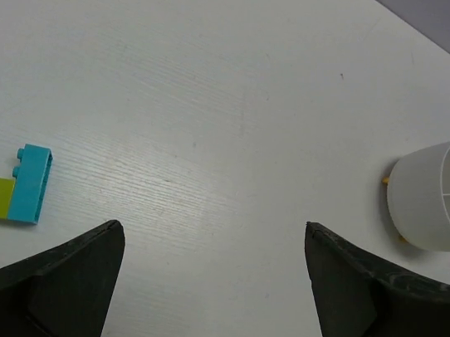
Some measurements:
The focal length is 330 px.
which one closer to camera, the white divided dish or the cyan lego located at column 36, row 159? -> It's the cyan lego.
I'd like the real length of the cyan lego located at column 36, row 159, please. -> Around 6.4 cm, longest side.
